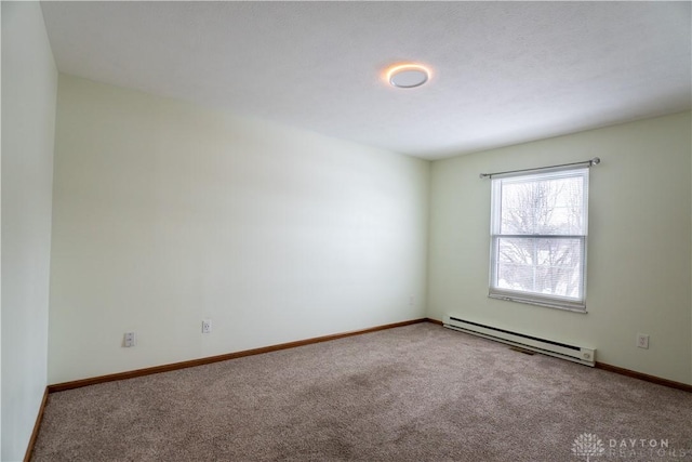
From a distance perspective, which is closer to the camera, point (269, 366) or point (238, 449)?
point (238, 449)

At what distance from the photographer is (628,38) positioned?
192 cm

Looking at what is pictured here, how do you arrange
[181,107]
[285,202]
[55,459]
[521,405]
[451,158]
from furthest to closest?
1. [451,158]
2. [285,202]
3. [181,107]
4. [521,405]
5. [55,459]

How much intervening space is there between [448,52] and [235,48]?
130 centimetres

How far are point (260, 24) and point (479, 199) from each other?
3334 millimetres

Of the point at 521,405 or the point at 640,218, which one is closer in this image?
the point at 521,405

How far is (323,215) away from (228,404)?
83.0 inches

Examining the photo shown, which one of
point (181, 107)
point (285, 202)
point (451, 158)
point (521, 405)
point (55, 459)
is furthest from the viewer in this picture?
point (451, 158)

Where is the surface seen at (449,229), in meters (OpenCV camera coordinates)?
(1.39, -0.01, 4.69)

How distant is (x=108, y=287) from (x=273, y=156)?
181 cm

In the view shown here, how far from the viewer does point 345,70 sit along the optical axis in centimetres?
238

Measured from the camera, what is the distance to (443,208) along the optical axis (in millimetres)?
4777

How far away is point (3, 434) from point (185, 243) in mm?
1766

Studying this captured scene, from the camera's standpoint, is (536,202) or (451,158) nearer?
(536,202)

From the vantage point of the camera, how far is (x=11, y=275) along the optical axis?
1447mm

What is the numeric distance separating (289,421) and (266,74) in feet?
7.61

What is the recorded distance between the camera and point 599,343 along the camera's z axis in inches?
130

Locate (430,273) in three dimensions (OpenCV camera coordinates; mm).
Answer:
(1199, 596, 4914)

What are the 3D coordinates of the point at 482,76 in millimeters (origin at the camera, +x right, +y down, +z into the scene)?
(947, -1071, 2408)

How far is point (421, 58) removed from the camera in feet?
7.21

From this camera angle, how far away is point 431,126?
3.44 metres

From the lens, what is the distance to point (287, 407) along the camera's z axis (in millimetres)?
2336

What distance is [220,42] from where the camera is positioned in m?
2.07
